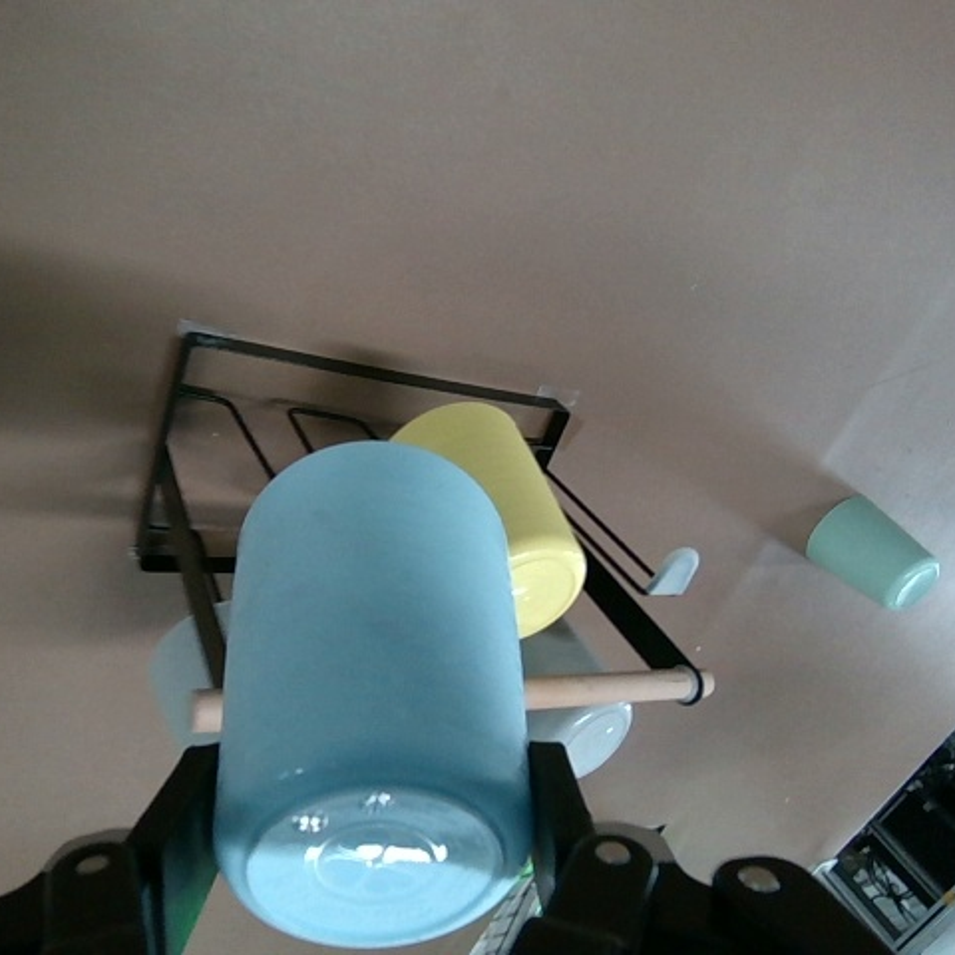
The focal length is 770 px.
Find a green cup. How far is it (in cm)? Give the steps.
Location: (860, 546)
Opposite edges: (854, 586), (896, 523)
Apparent size = sqrt((896 - 854)^2 + (586 - 523)^2) = 76 px
True size ≈ 6.5 cm
Depth = focal length * true size / apparent size = 770 * 6.5 / 76 = 65.9 cm
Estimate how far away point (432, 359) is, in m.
0.426
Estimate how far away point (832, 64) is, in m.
0.429
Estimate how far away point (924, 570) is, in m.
0.644
